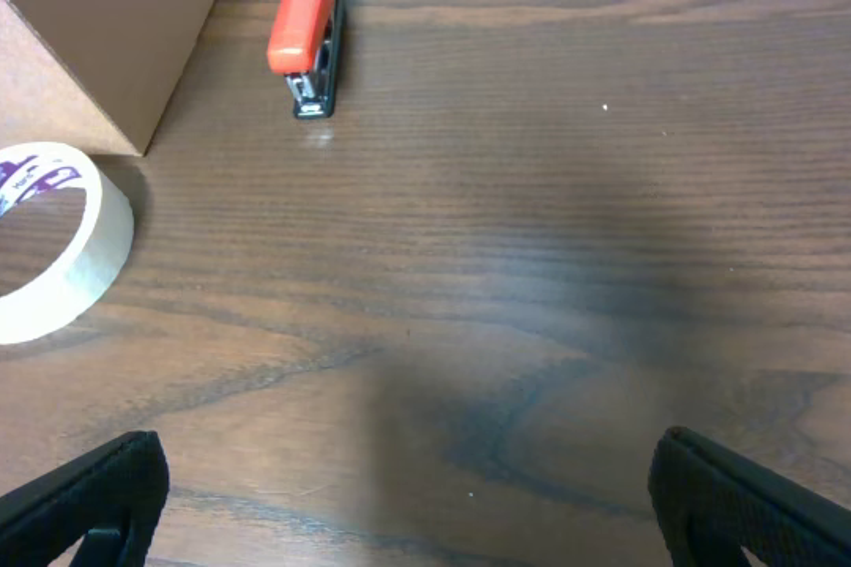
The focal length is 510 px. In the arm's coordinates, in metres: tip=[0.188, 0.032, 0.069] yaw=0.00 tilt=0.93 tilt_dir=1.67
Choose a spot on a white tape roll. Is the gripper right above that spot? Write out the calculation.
White tape roll: pixel (8, 238)
Where the gripper would land: (437, 508)
Offset right in the picture ~ -0.202 m
Offset up in the picture ~ 0.117 m
Picture right, in the arm's axes = (cos(yaw), sin(yaw)) = (cos(0.00), sin(0.00)) = (1.000, 0.000)
Picture up, in the arm's axes = (-sin(yaw), cos(yaw)) = (0.000, 1.000)
Move = offset right * picture right + offset up * picture up = -0.202 * (1.000, 0.000) + 0.117 * (0.000, 1.000) = (-0.202, 0.117) m
New position = tip + move = (0.188, 0.032) + (-0.202, 0.117) = (-0.014, 0.149) m
Distance to move = sqrt((-0.202)**2 + 0.117**2) = 0.233 m
Lined up (within 0.02 m)? 0.233 >= 0.02, so no
